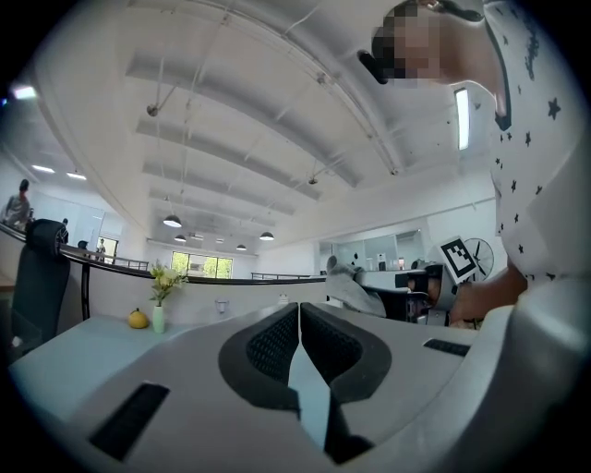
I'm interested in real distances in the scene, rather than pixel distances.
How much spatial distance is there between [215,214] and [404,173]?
6.634 m

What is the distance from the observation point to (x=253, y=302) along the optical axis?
33.17 inches

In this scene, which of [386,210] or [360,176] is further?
[360,176]

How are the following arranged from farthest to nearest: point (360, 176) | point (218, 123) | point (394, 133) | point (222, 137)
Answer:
1. point (360, 176)
2. point (222, 137)
3. point (218, 123)
4. point (394, 133)

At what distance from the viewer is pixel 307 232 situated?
515.2 centimetres

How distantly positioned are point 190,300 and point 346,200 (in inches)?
175.11

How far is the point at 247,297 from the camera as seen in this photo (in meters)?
0.825

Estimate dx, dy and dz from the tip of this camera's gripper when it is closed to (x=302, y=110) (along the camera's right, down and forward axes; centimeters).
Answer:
(10.1, -223.8, 184.5)

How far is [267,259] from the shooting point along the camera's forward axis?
5960 mm

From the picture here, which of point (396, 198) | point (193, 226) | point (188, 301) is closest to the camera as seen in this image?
point (188, 301)

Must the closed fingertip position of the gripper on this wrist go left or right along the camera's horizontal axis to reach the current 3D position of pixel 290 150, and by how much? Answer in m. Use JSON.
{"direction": "left", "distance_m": 0.142}

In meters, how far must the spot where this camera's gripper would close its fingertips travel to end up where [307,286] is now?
1.151

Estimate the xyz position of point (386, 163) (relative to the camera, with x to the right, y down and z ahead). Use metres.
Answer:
(2.021, -1.620, 2.603)

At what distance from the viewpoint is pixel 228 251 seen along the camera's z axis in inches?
215.45

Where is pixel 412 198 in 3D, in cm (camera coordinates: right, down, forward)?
(282.7, -90.4, 276.3)

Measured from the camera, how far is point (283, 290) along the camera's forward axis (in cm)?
101.8

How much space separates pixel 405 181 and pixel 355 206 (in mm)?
1569

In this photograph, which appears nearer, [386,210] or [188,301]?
[188,301]

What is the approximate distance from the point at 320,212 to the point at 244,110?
3.798 meters

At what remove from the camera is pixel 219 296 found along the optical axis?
71.8 centimetres

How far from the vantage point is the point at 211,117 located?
1961 mm

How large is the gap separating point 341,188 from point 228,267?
5.147m

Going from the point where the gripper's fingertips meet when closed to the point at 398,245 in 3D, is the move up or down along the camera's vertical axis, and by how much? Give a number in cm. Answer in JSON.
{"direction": "down", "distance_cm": 31.4}

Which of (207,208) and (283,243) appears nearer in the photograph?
(207,208)

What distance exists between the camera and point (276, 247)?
5.880 m

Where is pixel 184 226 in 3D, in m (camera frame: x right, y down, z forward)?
(-4.721, -0.355, 4.959)

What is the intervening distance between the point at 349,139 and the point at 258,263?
17.705ft
